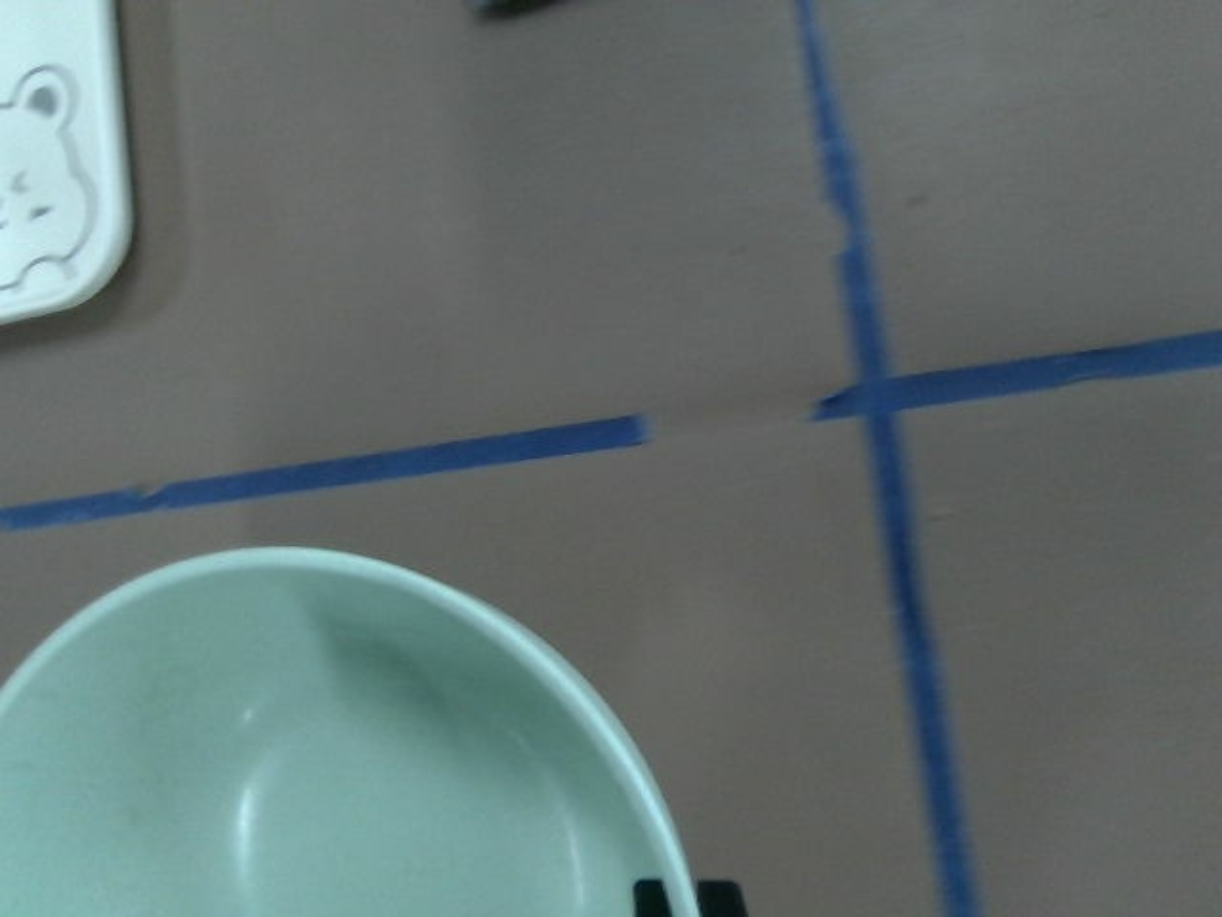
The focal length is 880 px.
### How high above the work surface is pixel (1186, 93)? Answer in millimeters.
Its height is 0 millimetres.

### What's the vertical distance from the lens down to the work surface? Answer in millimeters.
The camera is at 275 millimetres.

